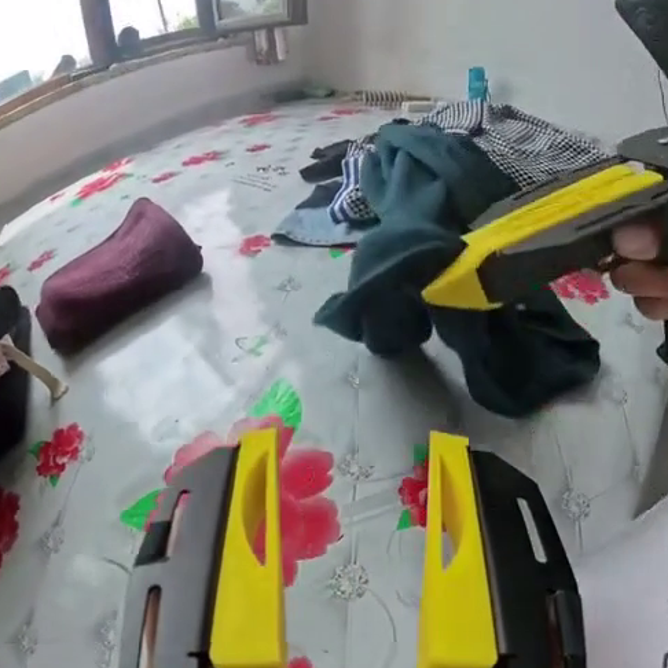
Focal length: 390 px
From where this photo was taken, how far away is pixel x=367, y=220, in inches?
~29.5 in
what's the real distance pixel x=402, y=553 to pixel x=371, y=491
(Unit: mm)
~71 mm
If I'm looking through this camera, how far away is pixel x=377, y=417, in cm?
~43.2 cm
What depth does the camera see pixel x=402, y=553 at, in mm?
~313 mm
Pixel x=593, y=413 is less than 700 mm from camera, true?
Yes
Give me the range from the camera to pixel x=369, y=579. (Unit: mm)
~297 mm
